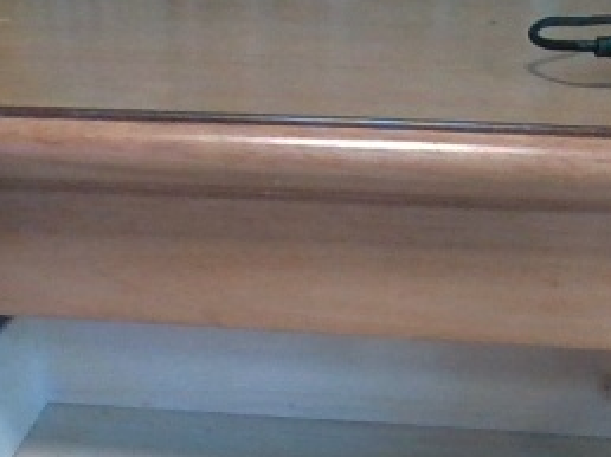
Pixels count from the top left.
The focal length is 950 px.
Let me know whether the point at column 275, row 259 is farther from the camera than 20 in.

no

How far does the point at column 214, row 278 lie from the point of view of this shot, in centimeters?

37.6 cm

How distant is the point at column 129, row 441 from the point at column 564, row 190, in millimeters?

273 mm

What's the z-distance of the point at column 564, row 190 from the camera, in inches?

13.1 in

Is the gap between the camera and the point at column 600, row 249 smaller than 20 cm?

no

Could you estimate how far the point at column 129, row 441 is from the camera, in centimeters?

49.1 cm

